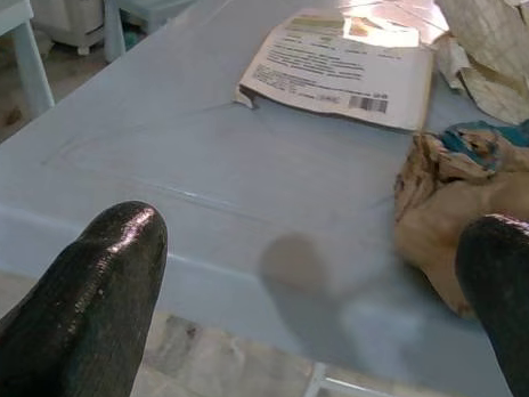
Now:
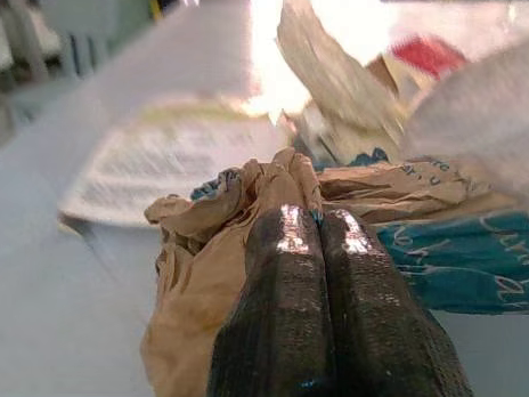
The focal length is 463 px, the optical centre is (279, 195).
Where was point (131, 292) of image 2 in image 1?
[298, 156]
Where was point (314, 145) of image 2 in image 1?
[453, 77]
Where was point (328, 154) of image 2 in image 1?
[463, 89]
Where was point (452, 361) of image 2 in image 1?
on the gripper
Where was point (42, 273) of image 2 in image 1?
[224, 128]
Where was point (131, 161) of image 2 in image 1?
[292, 56]
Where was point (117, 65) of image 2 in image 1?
out of view
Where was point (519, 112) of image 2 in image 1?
out of view
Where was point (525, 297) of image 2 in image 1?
out of view
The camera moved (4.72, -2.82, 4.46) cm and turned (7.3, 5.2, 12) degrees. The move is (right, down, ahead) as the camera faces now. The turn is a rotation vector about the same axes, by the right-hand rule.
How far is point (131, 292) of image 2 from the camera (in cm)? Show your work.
In image 1: (298, 156)
Lens distortion: small
With the camera's turn undone = (298, 156) rotated by (-7.3, -5.2, -12) degrees = (254, 216)
Parallax in x = 254 - 131 = 123 px
Pixels from centre = 254 - 279 = -25 px
Depth = (focal length * move right - pixels from centre * move ahead) / parallax = (463 * 4.72 - (-25) * 4.46) / 123 = (2185.36 - (-111.5)) / 123 = 2296.86 / 123 = 18.7 cm
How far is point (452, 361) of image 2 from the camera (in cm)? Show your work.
In image 1: it moves with the camera, so can't triangulate
Depth ~ 6.1 cm
